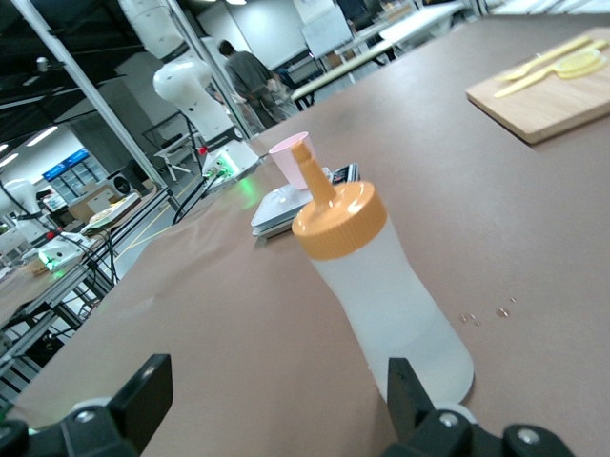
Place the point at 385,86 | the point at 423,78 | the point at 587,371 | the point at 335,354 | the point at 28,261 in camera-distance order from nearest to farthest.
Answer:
1. the point at 587,371
2. the point at 335,354
3. the point at 423,78
4. the point at 385,86
5. the point at 28,261

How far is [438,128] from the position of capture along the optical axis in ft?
2.273

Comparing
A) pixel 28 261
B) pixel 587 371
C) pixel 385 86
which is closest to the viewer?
pixel 587 371

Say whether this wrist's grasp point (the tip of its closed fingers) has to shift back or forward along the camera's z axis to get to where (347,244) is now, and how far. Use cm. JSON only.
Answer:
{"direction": "forward", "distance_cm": 2.8}

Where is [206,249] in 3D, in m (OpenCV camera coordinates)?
(-0.213, 0.042, 0.776)

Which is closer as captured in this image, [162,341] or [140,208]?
[162,341]

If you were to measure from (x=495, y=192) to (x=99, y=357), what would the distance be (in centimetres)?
63.5

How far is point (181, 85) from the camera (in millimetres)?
1079

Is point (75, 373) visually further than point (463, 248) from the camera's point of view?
Yes

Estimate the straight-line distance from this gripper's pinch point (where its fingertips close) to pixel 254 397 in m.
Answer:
0.212

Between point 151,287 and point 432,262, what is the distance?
1.951 feet

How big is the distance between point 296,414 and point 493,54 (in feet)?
3.285

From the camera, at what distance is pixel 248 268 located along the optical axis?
594 millimetres

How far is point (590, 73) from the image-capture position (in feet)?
1.738

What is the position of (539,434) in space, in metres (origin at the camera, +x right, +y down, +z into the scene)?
(0.060, 0.053, 0.094)

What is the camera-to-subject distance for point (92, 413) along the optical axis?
0.108 m

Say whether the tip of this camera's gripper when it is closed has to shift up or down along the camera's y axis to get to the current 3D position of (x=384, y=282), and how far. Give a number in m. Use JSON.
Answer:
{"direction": "up", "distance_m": 0.030}

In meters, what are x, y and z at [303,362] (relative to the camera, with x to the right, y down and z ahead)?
(-0.004, 0.127, 0.354)

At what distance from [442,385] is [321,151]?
2.644 feet

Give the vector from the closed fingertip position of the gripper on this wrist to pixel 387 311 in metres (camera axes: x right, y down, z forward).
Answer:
(0.057, -0.012, 0.050)

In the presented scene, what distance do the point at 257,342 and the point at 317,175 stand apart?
27.7 centimetres

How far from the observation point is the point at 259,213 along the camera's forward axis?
2.218 ft

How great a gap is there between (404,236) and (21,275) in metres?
2.256

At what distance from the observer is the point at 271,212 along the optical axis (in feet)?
2.130

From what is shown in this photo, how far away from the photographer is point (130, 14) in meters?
1.066

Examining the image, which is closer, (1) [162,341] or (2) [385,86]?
(1) [162,341]

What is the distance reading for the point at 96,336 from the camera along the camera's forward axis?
26.78 inches
